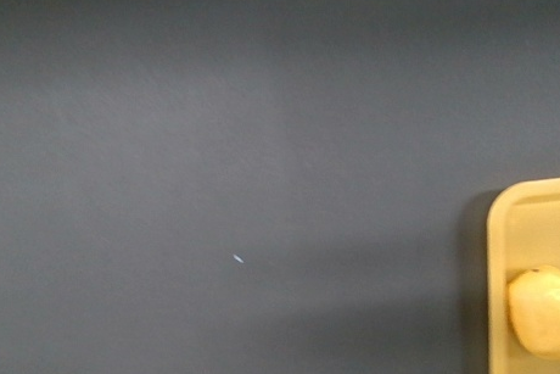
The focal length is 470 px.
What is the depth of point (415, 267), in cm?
47.0
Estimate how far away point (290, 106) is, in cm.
44.7
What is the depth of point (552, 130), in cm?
44.4
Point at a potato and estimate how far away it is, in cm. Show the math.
Pixel: (543, 297)
Endpoints: (537, 267), (553, 358)
Size in the image = √((553 − 537)² + (358 − 267)²) = 92 px
Physical size ≈ 8.6 cm
Distance = focal length × physical size ÷ size in the image = 470 × 8.6 ÷ 92 = 43.9 cm
